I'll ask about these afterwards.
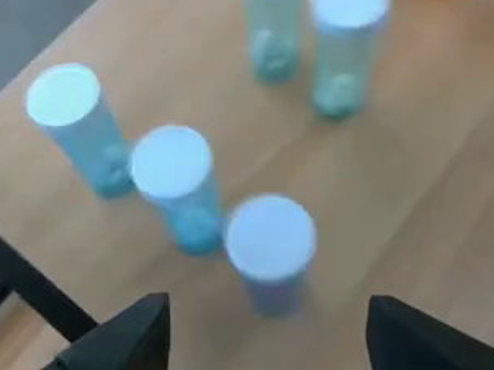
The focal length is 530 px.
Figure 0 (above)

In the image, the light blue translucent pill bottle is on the left.
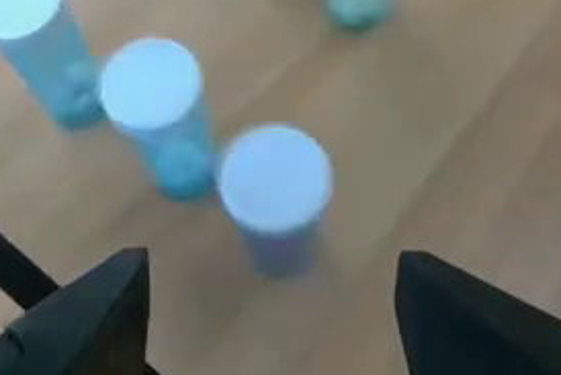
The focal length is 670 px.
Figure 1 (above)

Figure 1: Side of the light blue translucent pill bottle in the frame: left.
